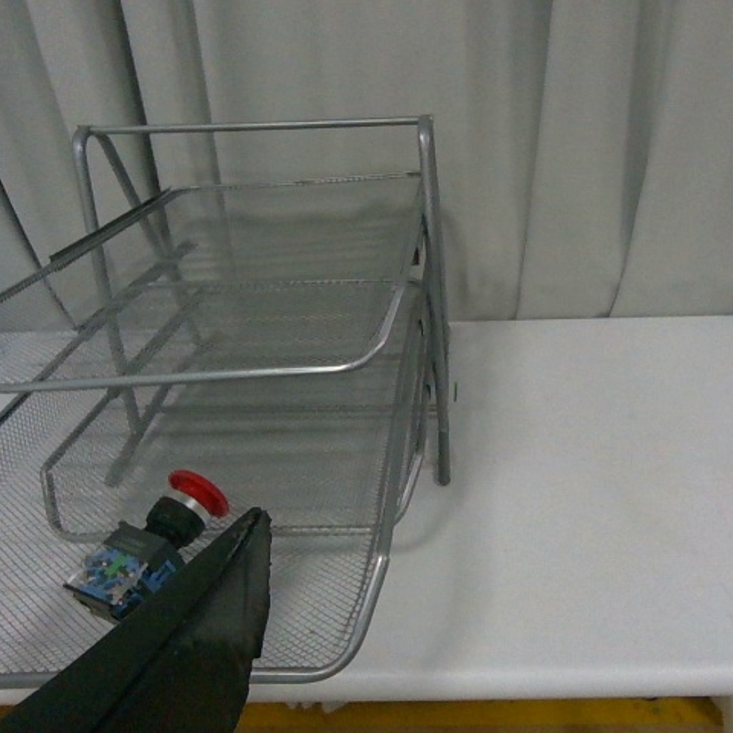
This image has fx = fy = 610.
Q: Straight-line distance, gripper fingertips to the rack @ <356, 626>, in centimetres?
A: approximately 18.6 centimetres
